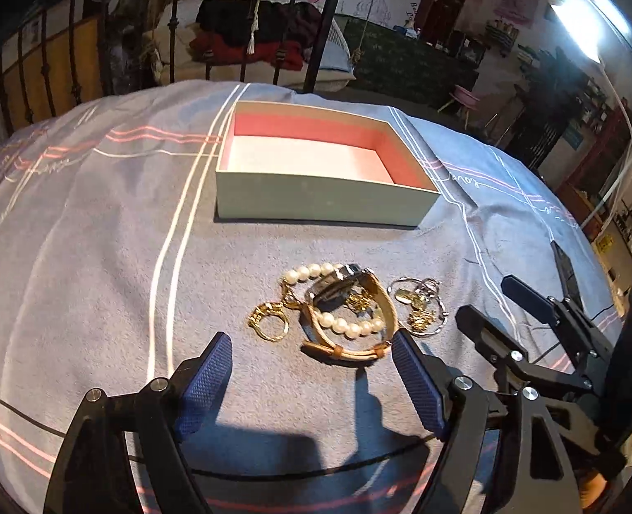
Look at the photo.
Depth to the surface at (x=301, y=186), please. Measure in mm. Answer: I'd say 185 millimetres.
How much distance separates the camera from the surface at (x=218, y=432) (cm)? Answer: The camera is 10.1 centimetres from the surface at (x=218, y=432).
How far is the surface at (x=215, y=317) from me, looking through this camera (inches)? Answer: Looks like 5.6 inches.
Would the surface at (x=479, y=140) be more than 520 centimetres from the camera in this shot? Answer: nope
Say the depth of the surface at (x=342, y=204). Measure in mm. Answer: Looks like 207 millimetres.
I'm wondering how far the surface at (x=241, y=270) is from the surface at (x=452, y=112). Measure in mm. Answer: I'd say 3228 millimetres.
